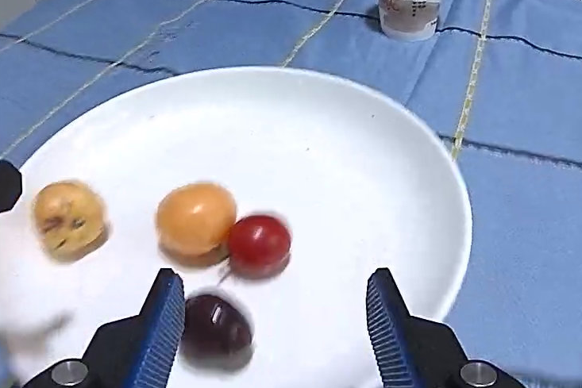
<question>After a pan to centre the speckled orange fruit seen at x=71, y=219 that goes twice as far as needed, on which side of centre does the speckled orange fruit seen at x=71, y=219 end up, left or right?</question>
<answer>Right</answer>
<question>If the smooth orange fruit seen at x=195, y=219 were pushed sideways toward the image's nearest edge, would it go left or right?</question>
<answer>Left</answer>
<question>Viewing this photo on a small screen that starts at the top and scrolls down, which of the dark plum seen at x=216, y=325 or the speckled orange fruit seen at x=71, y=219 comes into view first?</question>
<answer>The speckled orange fruit</answer>
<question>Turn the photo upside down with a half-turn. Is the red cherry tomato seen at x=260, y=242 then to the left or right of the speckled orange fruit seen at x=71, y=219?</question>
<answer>Left</answer>
